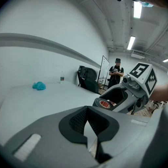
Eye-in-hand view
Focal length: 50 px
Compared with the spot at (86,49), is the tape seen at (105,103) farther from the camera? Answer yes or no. no
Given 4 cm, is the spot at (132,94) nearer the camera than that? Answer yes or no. no
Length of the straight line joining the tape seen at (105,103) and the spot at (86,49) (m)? 1.65 m
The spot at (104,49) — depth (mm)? 2458 mm
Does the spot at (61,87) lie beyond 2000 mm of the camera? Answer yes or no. no
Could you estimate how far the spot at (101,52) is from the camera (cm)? 231 cm
